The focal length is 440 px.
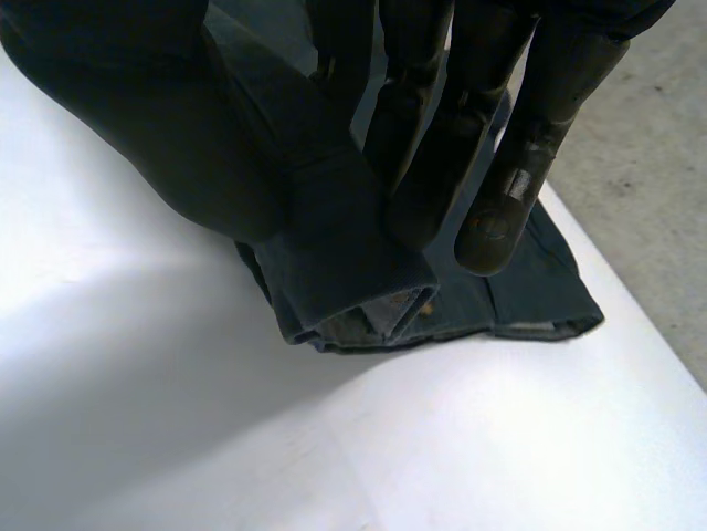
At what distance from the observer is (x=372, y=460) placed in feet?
0.677

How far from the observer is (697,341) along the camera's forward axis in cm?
55.0

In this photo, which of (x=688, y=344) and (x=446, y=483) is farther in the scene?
(x=688, y=344)

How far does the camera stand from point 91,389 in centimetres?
15.6

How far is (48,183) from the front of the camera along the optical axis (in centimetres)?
18.9

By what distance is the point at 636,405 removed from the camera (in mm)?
410

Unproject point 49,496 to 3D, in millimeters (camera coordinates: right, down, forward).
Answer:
(-94, 73, 135)

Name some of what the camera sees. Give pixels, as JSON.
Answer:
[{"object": "shorts", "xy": [330, 243]}]

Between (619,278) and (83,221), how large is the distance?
63.4cm

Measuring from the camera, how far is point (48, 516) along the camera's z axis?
132 mm

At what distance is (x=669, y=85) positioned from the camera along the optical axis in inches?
20.39

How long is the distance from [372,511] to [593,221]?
55.2cm

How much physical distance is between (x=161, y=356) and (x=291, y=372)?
59 mm

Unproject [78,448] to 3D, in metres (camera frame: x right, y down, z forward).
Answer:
(-0.091, 0.063, 0.145)

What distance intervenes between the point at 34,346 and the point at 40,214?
0.059 m

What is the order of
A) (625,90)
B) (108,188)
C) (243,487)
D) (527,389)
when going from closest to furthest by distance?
1. (243,487)
2. (108,188)
3. (527,389)
4. (625,90)

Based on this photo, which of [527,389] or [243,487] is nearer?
[243,487]

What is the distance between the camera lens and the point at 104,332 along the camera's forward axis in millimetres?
170
